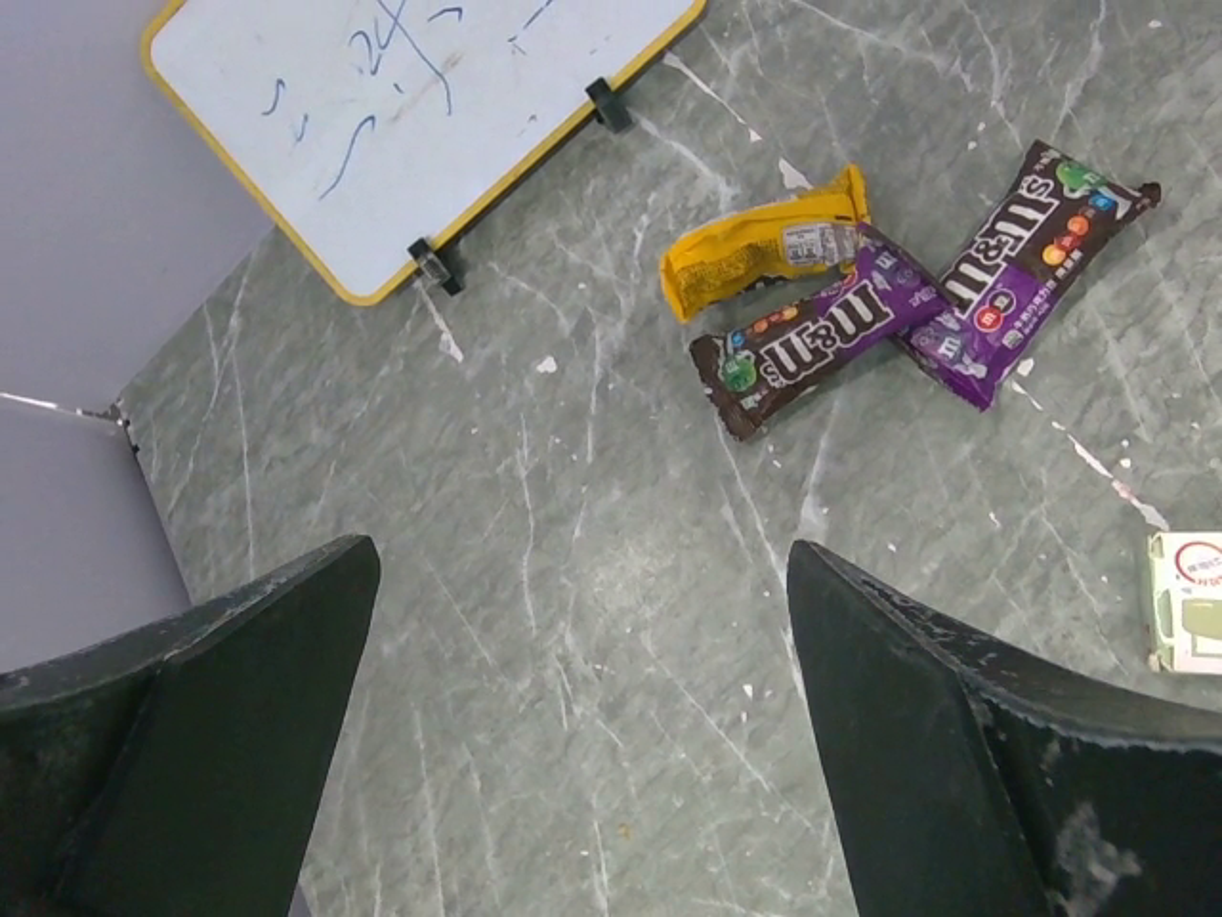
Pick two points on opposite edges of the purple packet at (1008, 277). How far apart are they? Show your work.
Actual size ~ 11.2 cm
Endpoints: (929, 374), (1096, 172)
Size in the image = sqrt((1096 - 929)**2 + (374 - 172)**2) = 262 px
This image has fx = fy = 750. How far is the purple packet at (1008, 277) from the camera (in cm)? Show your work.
Depth = focal length * actual size / size in the image = 750 * 11.2 / 262 = 32.1 cm
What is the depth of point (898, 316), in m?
0.351
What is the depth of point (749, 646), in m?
0.380
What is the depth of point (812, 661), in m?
0.128
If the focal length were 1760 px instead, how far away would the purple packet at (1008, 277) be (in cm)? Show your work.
Depth = focal length * actual size / size in the image = 1760 * 11.2 / 262 = 75.2 cm
